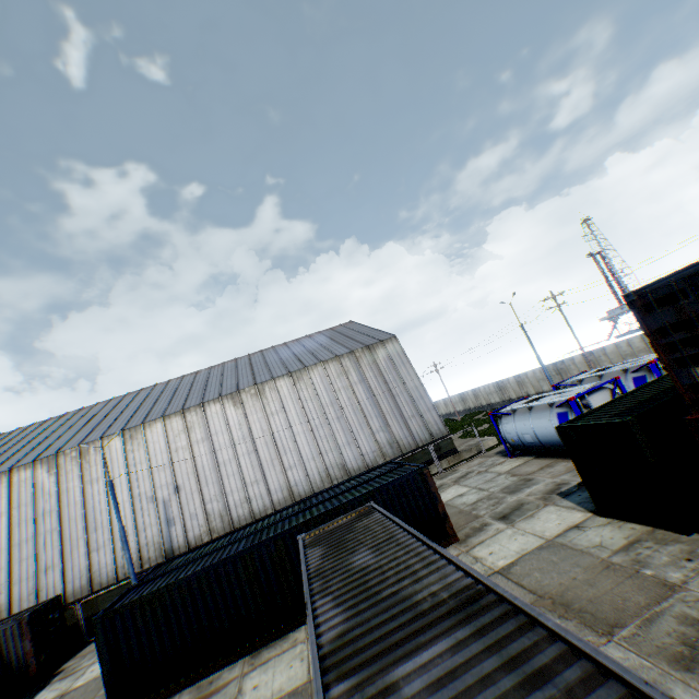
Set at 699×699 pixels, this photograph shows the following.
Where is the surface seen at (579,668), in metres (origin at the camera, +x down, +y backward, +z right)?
(2.79, -3.05, 2.01)

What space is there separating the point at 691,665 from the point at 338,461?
71.6 ft

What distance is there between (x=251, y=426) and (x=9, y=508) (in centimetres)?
1613

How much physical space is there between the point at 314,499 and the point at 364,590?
11.6 metres

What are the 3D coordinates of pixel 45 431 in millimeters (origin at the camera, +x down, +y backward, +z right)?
(7373, -31250, -27197)

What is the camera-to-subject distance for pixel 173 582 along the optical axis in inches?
456

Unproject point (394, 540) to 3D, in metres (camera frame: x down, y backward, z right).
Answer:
(4.21, -7.73, 1.00)

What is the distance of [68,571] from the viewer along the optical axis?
862 inches

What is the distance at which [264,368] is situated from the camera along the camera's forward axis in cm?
3259

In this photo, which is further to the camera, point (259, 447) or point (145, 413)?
point (145, 413)

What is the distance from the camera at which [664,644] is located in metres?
6.17

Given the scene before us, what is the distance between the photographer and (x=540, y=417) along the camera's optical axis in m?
18.2

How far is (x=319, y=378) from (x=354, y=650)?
81.9ft

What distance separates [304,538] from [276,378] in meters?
19.2

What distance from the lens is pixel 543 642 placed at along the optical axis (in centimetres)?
350

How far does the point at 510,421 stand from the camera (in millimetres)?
20688

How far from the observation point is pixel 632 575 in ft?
26.6

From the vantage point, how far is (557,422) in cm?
1708

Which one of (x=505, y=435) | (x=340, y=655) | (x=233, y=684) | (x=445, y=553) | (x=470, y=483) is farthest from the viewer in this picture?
(x=505, y=435)

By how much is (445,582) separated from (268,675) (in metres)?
8.22

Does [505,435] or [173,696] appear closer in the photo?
[173,696]

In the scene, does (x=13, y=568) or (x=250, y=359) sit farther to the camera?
(x=250, y=359)

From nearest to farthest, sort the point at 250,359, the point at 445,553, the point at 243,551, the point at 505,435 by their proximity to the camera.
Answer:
the point at 445,553
the point at 243,551
the point at 505,435
the point at 250,359
